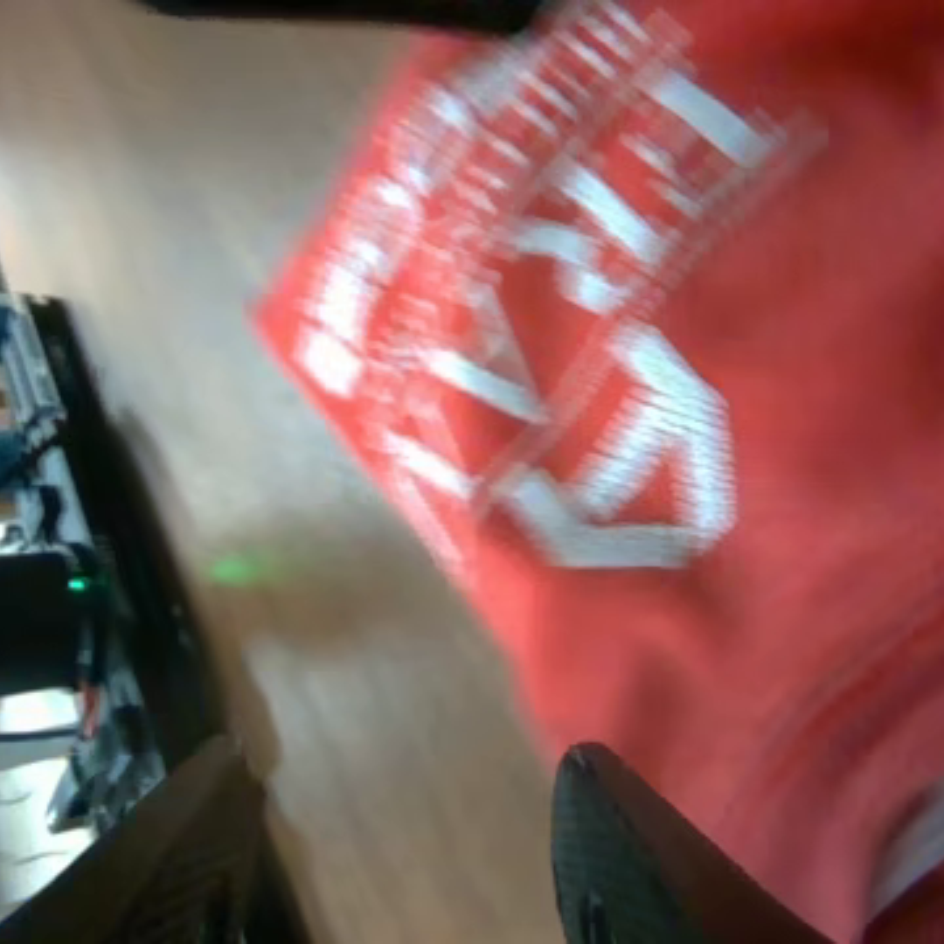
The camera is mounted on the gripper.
State the lateral offset of the red garment near (756,313) with respect to the gripper tips.
A. right: 5.0 centimeters B. left: 5.0 centimeters
Answer: A
Looking at this photo, what's the depth of the red garment near (756,313)?
A. 22.0 centimeters B. 6.6 centimeters C. 40.2 centimeters D. 12.1 centimeters
Answer: D
